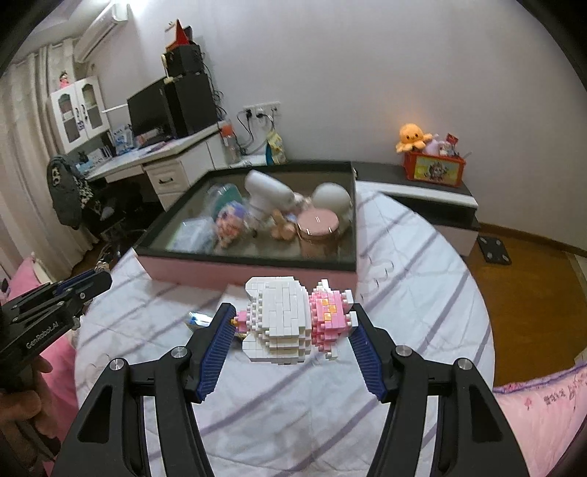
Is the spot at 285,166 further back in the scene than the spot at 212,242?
Yes.

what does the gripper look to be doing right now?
It seems to be holding a white and pink item in front of a bin of assorted things, perhaps picking or placing it.

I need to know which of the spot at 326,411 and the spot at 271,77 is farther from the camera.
The spot at 271,77.

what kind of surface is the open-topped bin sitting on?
a white marble-patterned tabletop

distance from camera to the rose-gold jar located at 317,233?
223mm.

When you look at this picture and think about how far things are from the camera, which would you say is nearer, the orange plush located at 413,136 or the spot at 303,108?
The orange plush located at 413,136.

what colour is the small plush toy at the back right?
The plush toy is orange.

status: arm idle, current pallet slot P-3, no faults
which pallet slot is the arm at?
The arm is at pallet slot P-3.

